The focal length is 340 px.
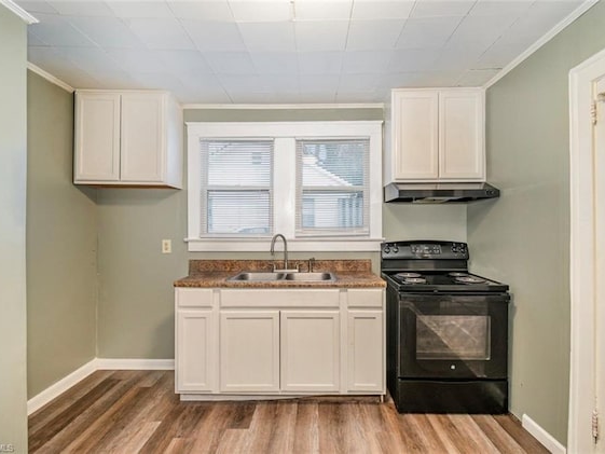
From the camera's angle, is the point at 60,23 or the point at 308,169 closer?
the point at 60,23

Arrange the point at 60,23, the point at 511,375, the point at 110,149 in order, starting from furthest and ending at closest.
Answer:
the point at 110,149 > the point at 511,375 > the point at 60,23

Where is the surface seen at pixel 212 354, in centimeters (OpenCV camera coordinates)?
(-63, 90, 243)

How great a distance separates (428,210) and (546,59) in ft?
4.53

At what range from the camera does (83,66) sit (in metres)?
2.34

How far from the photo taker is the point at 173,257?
3.08m

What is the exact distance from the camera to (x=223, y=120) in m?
3.08

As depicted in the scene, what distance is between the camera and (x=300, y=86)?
2640 mm

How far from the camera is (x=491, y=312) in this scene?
88.4 inches

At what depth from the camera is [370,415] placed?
2282 mm

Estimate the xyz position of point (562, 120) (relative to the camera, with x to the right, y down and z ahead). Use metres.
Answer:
(1.40, -0.58, 1.78)

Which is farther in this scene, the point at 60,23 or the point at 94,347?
the point at 94,347

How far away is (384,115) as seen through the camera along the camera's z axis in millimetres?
2961

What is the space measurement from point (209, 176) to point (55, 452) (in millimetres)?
2150

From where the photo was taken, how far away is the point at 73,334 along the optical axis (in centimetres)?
282

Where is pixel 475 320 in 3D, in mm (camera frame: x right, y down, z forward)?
(1181, 641, 2275)

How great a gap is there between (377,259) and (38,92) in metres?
2.88

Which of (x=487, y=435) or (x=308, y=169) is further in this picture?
(x=308, y=169)

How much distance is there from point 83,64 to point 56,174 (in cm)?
85

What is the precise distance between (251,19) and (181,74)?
0.90m

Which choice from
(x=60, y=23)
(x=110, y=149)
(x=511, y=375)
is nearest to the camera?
(x=60, y=23)

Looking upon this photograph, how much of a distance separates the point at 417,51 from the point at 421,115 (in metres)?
0.61

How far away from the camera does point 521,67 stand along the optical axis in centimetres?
214
